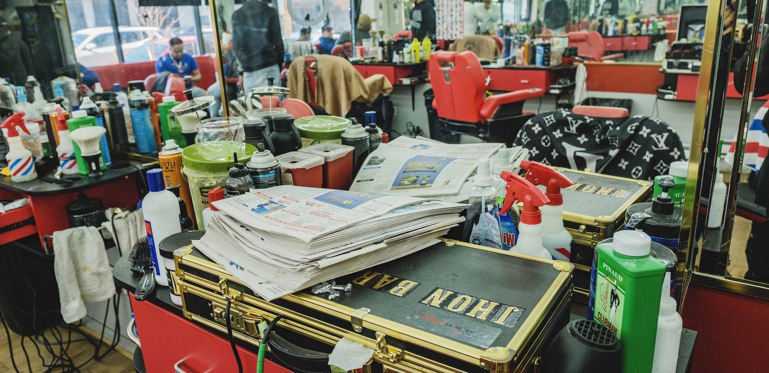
Measured end to end, the white lotion bottle located at (160, 219) is approximately 8 inches.
The z-distance from the camera to the white lotion bottle located at (160, 219) is 42 inches.
A ruler laid along the folded newspaper located at (317, 233) would read about 15 inches.
Measured from the camera, the closer of the red trigger spray bottle located at (551, 208) and the folded towel located at (81, 270) is the red trigger spray bottle.
